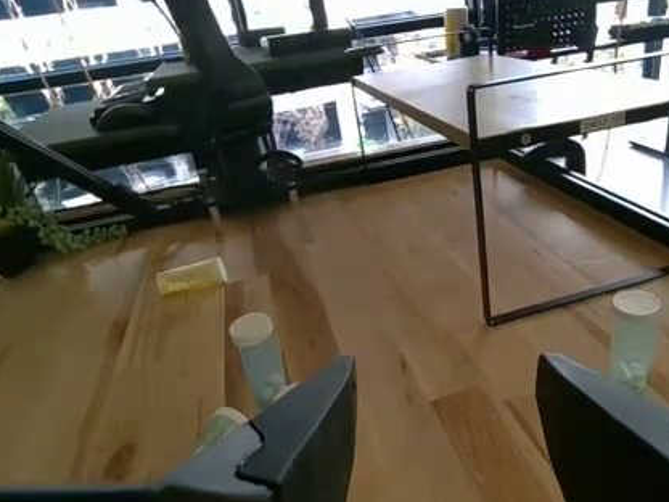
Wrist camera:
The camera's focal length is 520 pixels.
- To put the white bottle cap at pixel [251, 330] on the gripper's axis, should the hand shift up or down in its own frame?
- The gripper should go down.
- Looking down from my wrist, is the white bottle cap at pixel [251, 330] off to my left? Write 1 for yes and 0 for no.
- 1
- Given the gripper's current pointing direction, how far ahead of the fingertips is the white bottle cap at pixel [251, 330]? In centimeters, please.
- Roughly 20.4 cm ahead of the tips.
